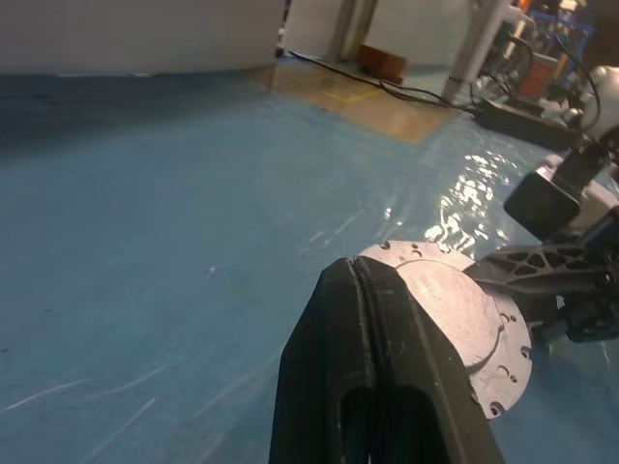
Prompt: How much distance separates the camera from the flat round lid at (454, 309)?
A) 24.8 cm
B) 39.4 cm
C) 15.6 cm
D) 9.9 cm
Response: C)

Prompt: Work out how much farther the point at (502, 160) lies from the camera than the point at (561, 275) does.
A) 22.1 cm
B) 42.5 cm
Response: B)

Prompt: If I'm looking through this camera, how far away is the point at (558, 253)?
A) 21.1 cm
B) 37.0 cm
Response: A)

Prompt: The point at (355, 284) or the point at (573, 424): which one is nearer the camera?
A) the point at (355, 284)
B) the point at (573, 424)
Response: A)

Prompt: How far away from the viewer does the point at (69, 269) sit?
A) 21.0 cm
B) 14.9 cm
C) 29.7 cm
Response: A)

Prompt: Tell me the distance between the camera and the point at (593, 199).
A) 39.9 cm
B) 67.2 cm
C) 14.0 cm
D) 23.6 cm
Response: D)

